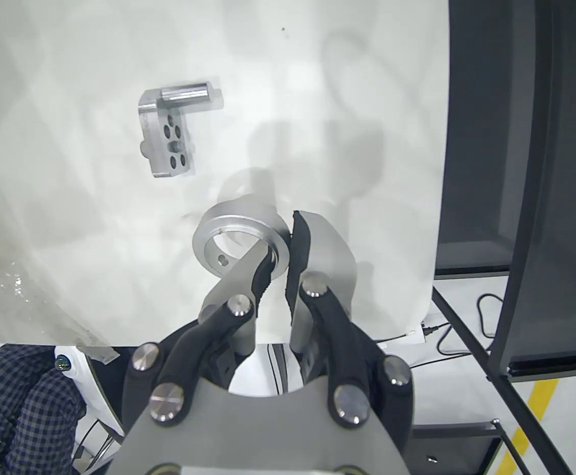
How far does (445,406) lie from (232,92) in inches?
52.27

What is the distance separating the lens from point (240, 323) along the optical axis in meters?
0.078

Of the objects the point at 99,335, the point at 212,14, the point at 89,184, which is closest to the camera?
the point at 212,14

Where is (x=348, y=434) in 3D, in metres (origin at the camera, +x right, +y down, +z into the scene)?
(0.014, 0.045, 0.056)

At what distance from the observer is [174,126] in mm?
118

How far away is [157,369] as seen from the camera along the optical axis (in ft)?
0.216

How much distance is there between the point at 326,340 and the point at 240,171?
0.331 feet

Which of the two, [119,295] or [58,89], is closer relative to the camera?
[58,89]

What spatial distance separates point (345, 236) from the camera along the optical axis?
0.487 ft

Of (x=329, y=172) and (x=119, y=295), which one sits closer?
(x=329, y=172)

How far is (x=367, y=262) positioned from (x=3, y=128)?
253 mm

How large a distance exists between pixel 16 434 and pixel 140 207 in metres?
0.922

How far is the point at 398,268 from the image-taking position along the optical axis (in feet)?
0.508

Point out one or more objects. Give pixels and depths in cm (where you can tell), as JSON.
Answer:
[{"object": "silver metal ring", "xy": [208, 251]}, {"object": "silver L-shaped bracket", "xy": [170, 129], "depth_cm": 11.5}]

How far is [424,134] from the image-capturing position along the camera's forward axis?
127 millimetres

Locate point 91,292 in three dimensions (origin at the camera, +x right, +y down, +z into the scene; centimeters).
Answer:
(-15.4, 4.3, 17.4)

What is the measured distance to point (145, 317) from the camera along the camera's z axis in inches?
7.06

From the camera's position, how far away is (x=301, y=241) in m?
0.109
